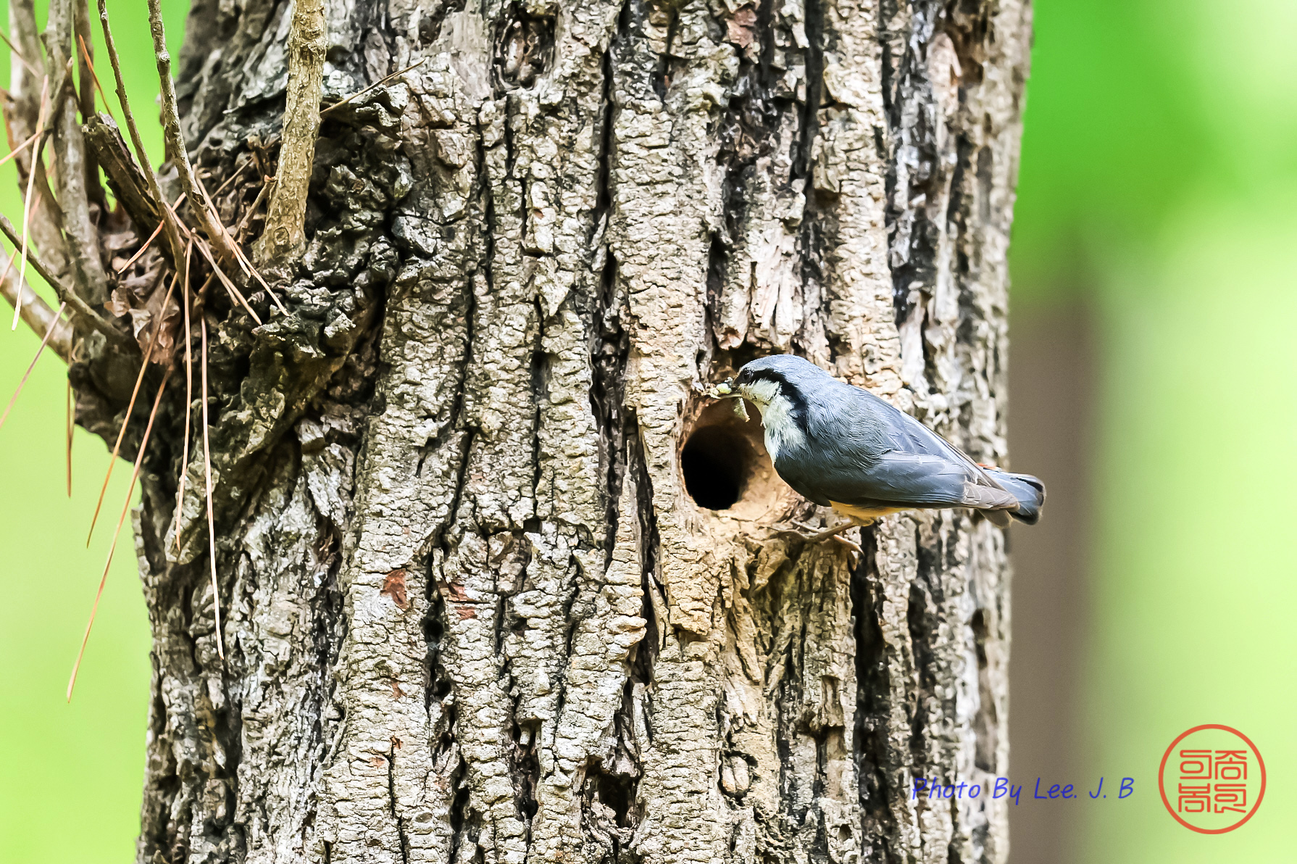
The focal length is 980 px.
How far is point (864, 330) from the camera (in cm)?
37.2
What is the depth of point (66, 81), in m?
0.341
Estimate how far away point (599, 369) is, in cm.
35.3
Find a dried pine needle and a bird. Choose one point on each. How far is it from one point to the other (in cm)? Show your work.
Dried pine needle: at (209, 492), depth ~ 34.2 cm
Bird: at (868, 450), depth ~ 35.2 cm
Difference in the image plane ~ 23.3 cm
Depth difference = 35.2 - 34.2 = 1.0 cm
Distance = sqrt(difference in the image plane**2 + depth difference**2) = sqrt(23.3**2 + 1.0**2) = 23.3 cm
